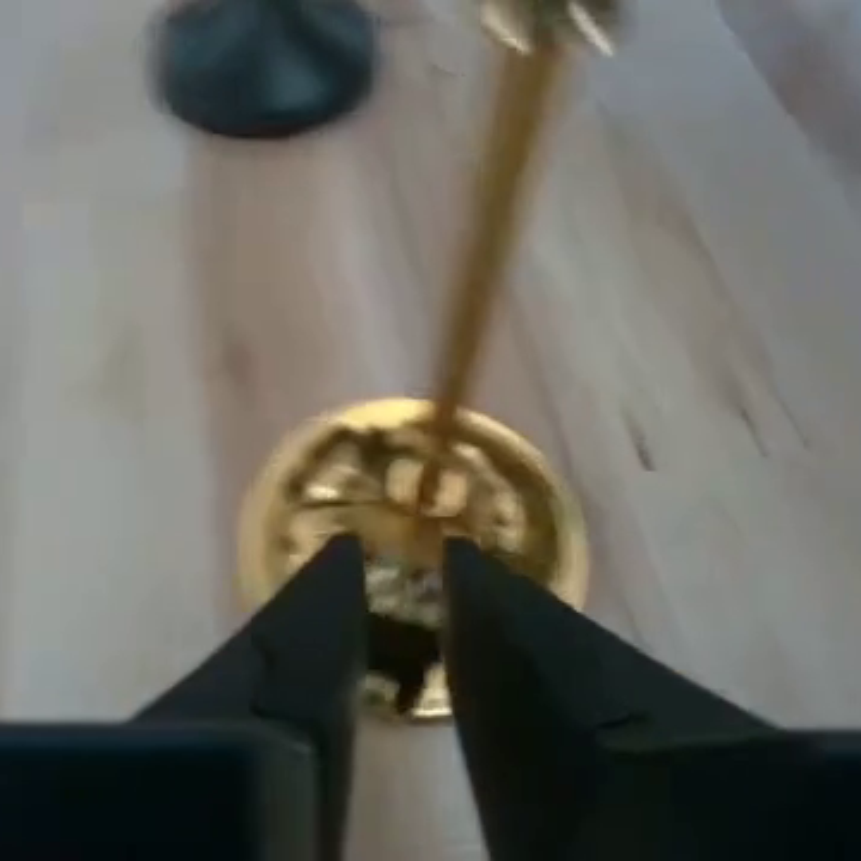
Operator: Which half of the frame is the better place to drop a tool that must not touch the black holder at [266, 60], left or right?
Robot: right
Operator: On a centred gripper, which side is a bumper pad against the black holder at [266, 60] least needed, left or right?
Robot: right
